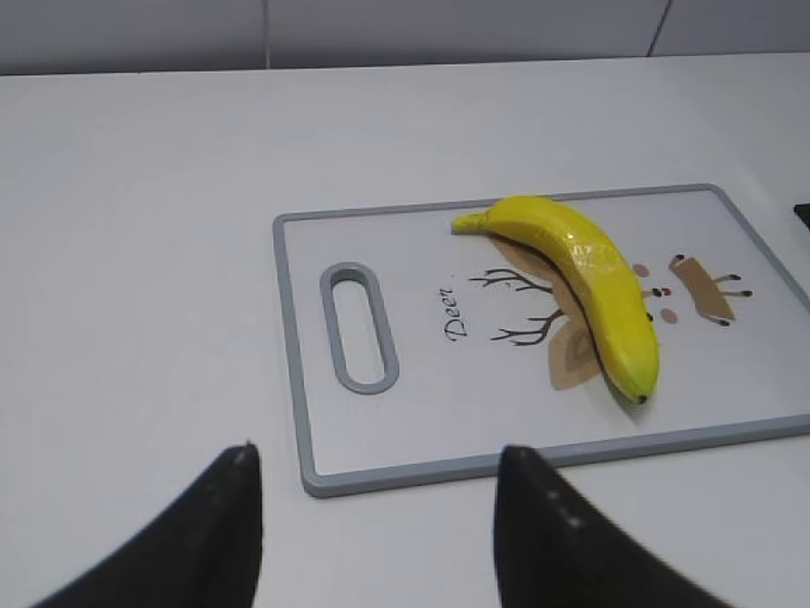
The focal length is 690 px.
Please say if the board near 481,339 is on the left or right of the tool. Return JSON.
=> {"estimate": "right"}
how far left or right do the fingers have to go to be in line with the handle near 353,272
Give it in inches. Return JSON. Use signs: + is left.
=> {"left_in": 0.5}
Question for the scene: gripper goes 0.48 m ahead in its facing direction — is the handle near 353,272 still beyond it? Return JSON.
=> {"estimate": false}
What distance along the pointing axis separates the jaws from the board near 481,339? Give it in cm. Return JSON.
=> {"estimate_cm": 30.6}
